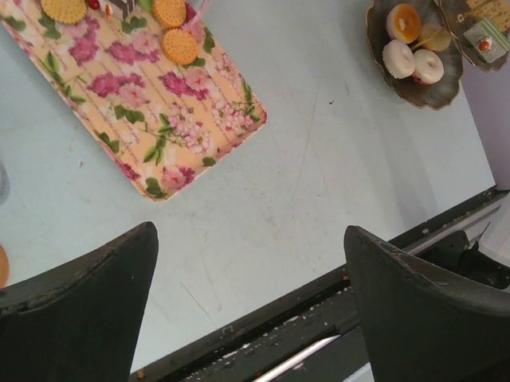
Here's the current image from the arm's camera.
Operator: Align with the floral tray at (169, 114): left or right?
Robot: left
Operator: In this picture, how far from the camera is the floral tray in mm?
Robot: 445
